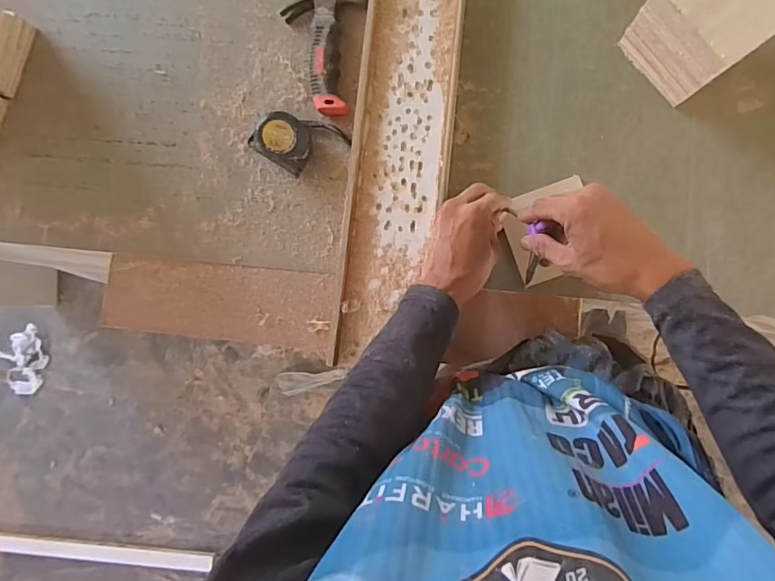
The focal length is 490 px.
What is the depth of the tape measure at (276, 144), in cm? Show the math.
Edge pixels: (256, 124), (310, 157)
Real size ≈ 7.4 cm
Apparent size = sqrt((310 - 256)^2 + (157 - 124)^2) = 63 px
Depth = focal length * real size / apparent size = 490 * 7.4 / 63 = 57.6 cm
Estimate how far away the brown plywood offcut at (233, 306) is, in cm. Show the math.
Edge pixels: (104, 287), (334, 318)
Real size ≈ 27.7 cm
Apparent size = sqrt((334 - 104)^2 + (318 - 287)^2) = 232 px
Depth = focal length * real size / apparent size = 490 * 27.7 / 232 = 58.5 cm
